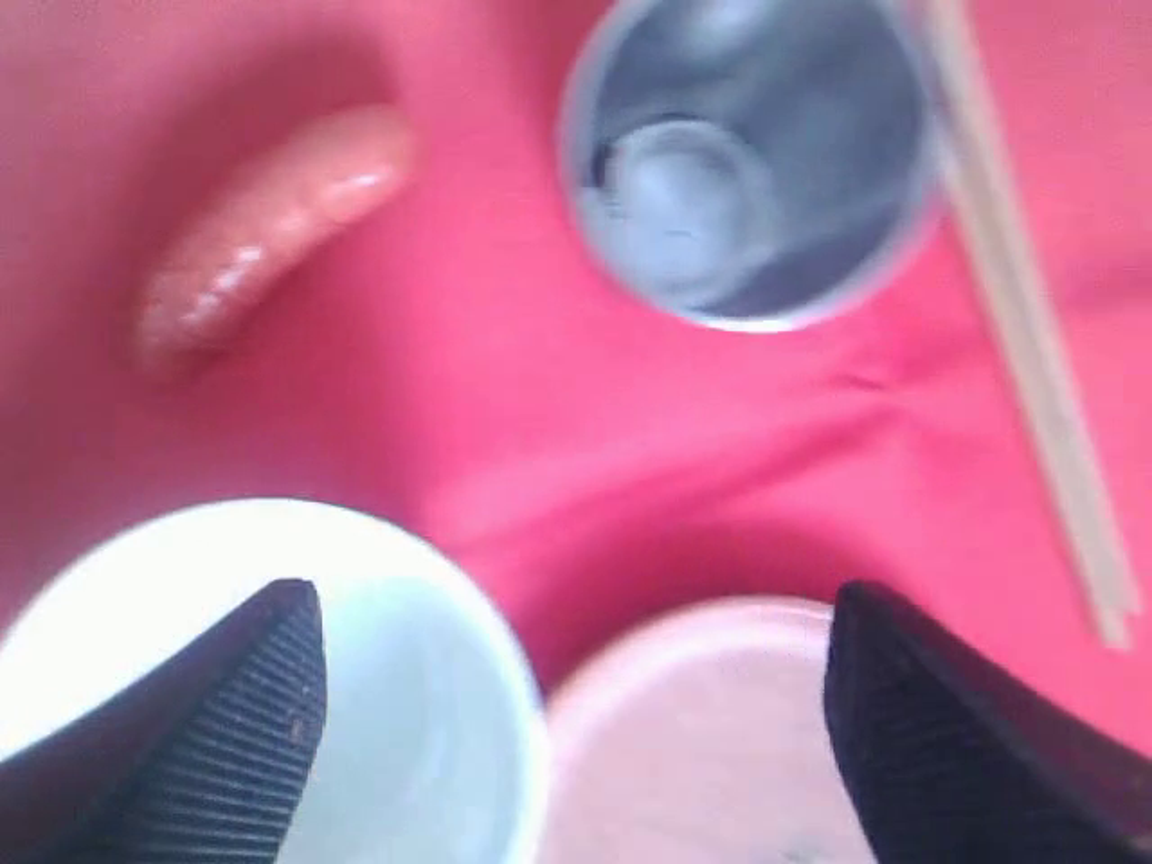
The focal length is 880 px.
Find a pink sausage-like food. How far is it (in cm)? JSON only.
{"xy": [272, 224], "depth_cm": 22.6}
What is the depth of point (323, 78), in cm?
24.7
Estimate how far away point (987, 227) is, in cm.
26.3
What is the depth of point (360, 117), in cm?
23.2
